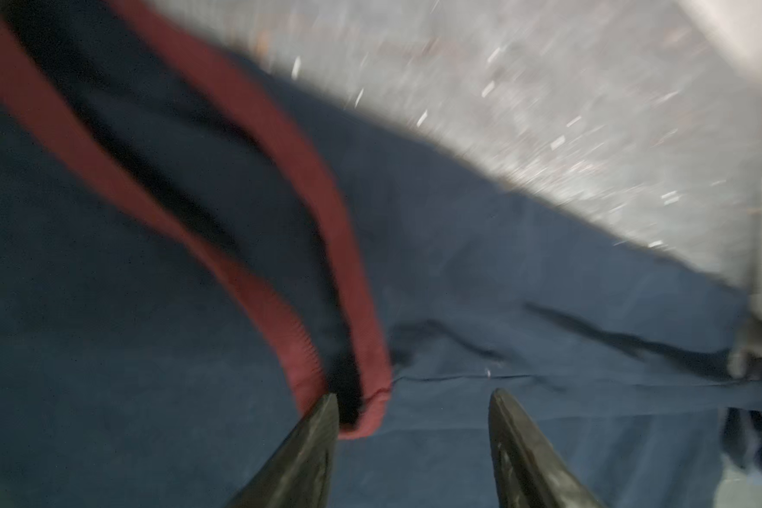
For alignment with the navy cloth at [148, 409], is a left correction of the hand required? Write 1 for yes and 0 for no.

1

How much further along its pointing direction must the tool tip go to reach the level of the navy cloth at [148, 409]?

Roughly 20mm

